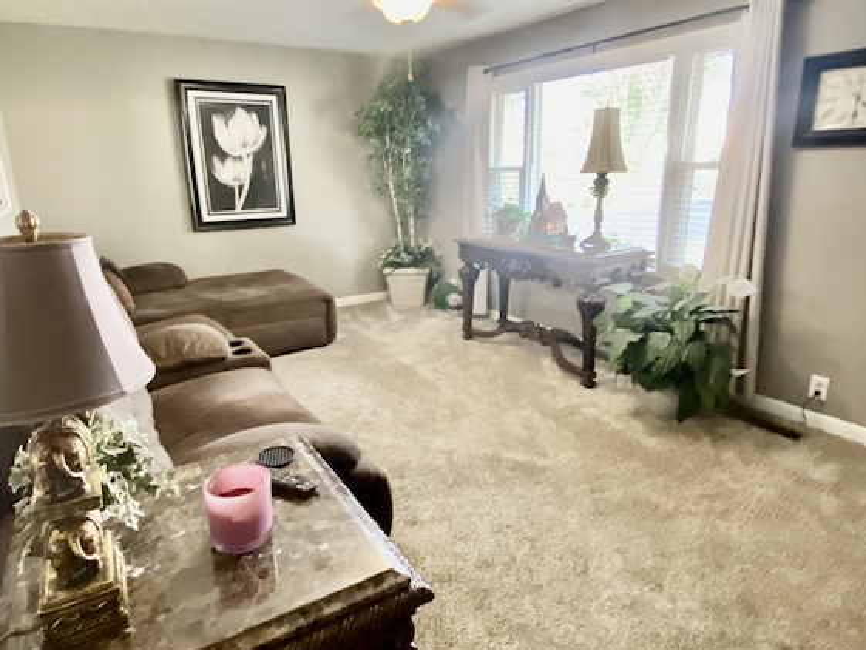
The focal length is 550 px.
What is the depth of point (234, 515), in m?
0.98
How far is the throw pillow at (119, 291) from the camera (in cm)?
324.3
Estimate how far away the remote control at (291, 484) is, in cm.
116.5
